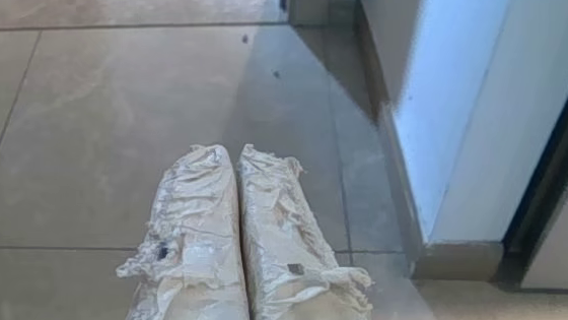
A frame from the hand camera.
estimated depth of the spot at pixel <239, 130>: 117.8cm
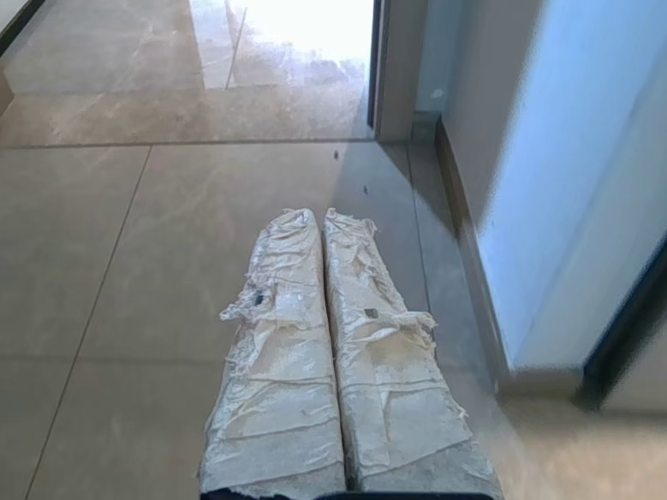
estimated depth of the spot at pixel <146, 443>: 79.6cm
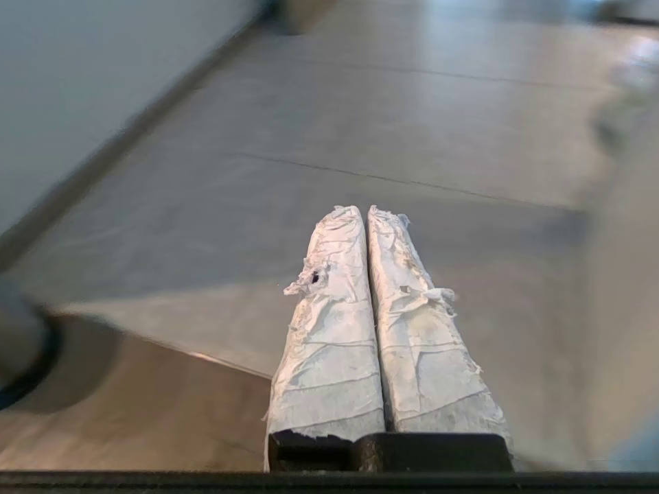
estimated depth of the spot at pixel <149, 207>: 114.9cm
